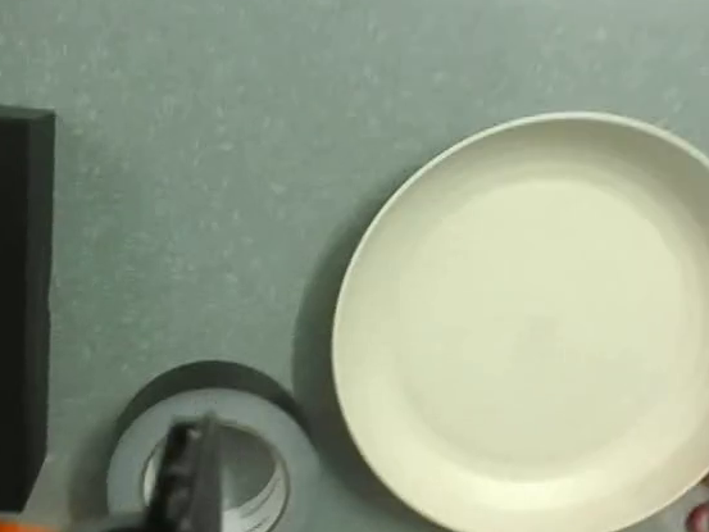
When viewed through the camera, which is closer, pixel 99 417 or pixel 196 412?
pixel 196 412

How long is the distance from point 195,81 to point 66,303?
145mm

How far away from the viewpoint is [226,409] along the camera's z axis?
49.8cm

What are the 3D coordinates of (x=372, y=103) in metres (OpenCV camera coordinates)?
(0.009, -0.090, 0.531)

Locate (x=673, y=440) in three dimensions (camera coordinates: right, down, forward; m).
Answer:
(0.191, 0.106, 0.576)

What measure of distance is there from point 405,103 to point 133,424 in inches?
9.13

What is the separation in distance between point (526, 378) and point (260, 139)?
0.211 metres

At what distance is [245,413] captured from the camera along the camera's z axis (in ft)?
1.637

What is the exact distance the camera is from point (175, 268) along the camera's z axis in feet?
1.749

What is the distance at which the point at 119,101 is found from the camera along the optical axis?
51.2 cm

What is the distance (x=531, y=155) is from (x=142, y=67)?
218 millimetres

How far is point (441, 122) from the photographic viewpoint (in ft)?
1.767

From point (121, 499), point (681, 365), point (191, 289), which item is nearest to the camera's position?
point (121, 499)

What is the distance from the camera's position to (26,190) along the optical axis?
0.440m

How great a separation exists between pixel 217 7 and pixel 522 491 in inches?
13.12

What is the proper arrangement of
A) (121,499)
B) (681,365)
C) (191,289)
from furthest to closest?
1. (681,365)
2. (191,289)
3. (121,499)

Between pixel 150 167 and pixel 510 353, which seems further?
pixel 510 353

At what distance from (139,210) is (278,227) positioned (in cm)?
7.9

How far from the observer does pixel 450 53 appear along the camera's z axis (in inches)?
20.94

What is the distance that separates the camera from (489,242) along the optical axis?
1.805 feet

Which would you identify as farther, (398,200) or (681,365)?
(681,365)

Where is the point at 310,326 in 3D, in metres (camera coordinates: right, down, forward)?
(-0.026, 0.036, 0.551)

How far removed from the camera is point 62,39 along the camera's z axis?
502 mm
